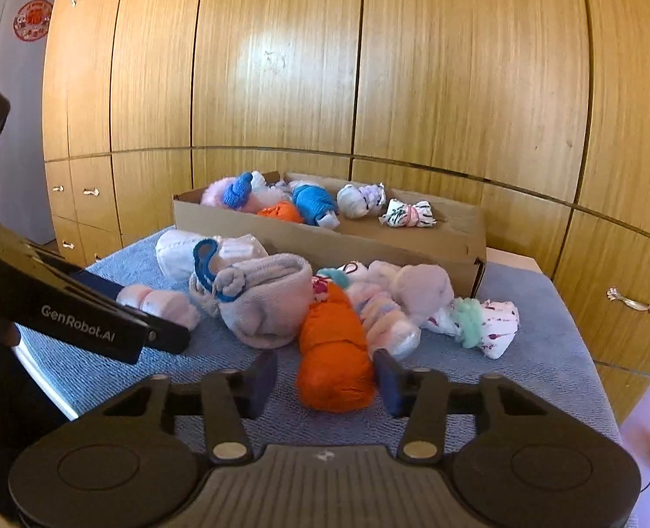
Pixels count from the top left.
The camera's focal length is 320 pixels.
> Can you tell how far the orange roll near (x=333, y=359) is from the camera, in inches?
4.8 inches from the camera.
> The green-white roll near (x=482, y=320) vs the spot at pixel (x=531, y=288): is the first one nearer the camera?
Yes.
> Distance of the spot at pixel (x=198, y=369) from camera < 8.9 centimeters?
No.
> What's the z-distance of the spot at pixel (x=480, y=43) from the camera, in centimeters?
The depth is 31.4 centimeters.
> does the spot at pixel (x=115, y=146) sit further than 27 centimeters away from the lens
Yes.
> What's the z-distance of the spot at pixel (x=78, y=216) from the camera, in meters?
The depth is 0.823 meters.
